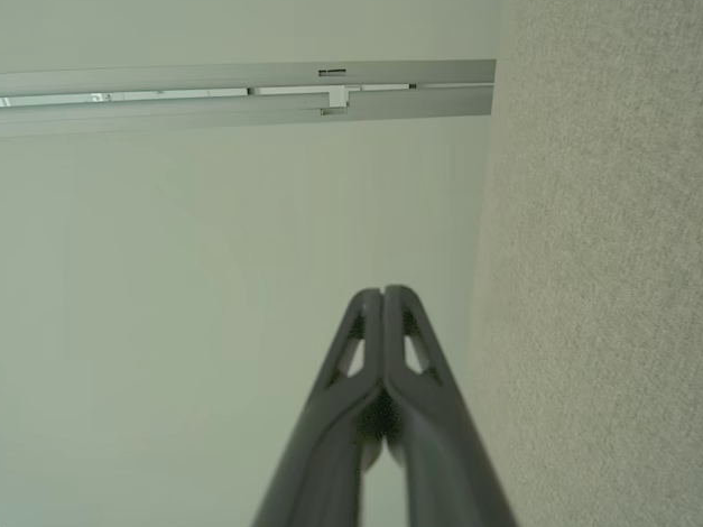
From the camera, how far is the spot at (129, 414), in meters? Roughly 0.915 meters.
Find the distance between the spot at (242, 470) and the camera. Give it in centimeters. I'd say 100.0 centimeters.
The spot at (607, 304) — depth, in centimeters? The spot at (607, 304) sits about 23.7 centimeters away.
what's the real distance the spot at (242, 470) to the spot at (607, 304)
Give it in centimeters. About 89.6 centimeters.
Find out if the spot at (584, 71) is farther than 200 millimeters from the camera Yes.
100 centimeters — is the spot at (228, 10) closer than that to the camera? Yes.
